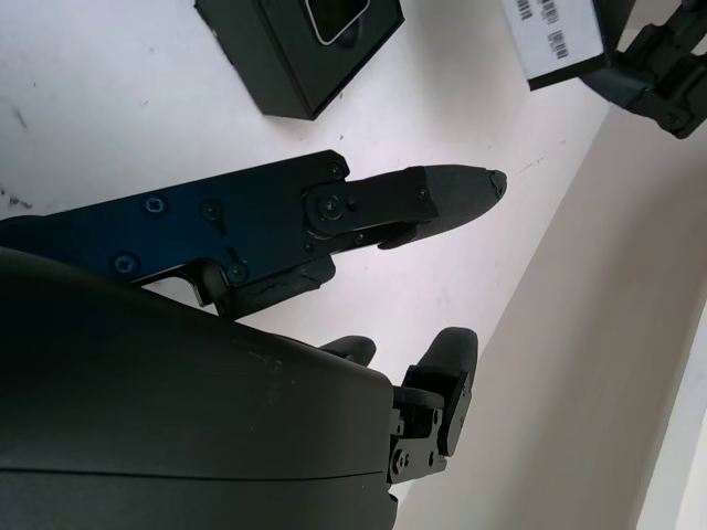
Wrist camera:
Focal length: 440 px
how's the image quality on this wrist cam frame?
It's bright and fairly clear, though the dark gripper parts lose some detail.
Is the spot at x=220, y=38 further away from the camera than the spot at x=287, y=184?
Yes
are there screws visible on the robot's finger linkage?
Yes, several
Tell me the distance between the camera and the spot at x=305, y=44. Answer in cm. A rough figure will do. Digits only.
18
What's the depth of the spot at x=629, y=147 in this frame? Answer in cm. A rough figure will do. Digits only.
87
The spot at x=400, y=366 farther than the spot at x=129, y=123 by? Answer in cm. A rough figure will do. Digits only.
29
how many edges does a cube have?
12 edges
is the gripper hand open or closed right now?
It looks open, with a clear gap between the fingers.
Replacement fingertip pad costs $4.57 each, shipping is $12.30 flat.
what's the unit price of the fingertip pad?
$4.57
